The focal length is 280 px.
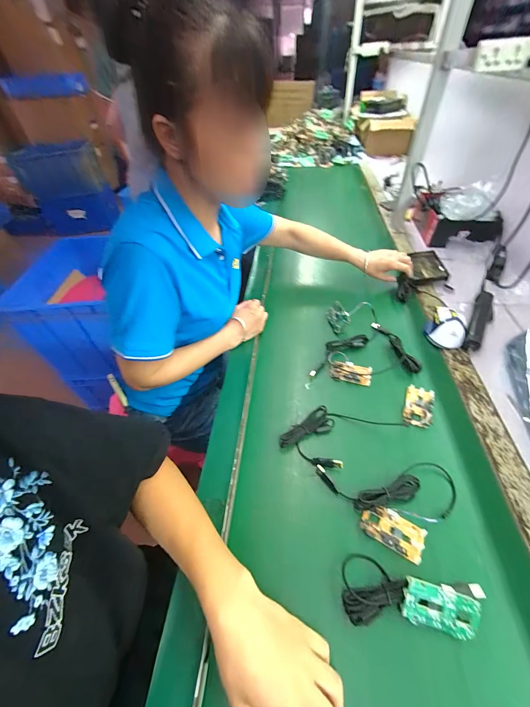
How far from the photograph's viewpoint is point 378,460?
1.486 ft

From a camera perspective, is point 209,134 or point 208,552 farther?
point 209,134

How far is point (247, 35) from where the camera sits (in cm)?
38.1

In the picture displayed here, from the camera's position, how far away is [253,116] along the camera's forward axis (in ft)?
1.21

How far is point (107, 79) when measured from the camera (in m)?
1.63

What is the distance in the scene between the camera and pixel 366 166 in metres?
1.79

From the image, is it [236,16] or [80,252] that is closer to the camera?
[236,16]

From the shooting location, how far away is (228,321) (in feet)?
2.05

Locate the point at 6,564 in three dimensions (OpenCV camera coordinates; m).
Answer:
(-0.176, 0.144, 0.189)

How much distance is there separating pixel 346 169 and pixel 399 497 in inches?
75.99

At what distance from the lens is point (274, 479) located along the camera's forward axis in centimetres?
46.6

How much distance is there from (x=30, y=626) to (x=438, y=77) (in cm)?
126.0

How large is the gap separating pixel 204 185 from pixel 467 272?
775 millimetres

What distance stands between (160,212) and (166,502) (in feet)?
1.44

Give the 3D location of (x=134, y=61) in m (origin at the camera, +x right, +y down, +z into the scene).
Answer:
(-0.198, -0.445, 0.423)

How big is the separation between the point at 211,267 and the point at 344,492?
0.46 m

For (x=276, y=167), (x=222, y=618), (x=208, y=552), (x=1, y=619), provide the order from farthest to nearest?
1. (x=276, y=167)
2. (x=208, y=552)
3. (x=222, y=618)
4. (x=1, y=619)

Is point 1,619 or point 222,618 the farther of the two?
point 222,618

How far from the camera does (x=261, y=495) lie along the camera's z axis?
0.46 meters

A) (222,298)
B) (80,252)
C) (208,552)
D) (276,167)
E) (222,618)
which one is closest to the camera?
(222,618)

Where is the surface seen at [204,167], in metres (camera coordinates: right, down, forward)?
(-0.095, -0.293, 0.437)

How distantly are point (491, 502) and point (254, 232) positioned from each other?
72.7 centimetres

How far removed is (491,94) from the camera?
35.59 inches
